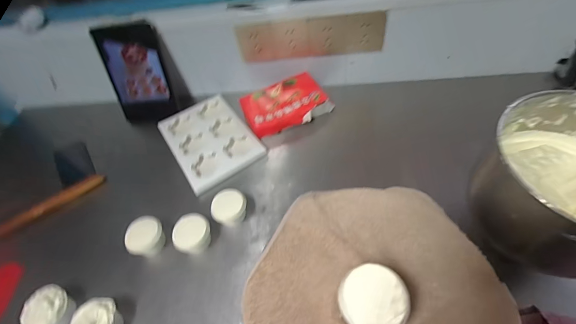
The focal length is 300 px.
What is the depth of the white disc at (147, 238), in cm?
56.2
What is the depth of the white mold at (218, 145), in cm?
71.4
